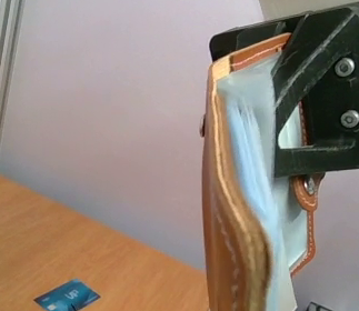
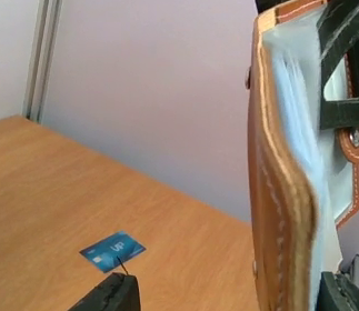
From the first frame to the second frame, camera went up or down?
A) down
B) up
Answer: A
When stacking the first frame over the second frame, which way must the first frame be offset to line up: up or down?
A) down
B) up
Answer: B
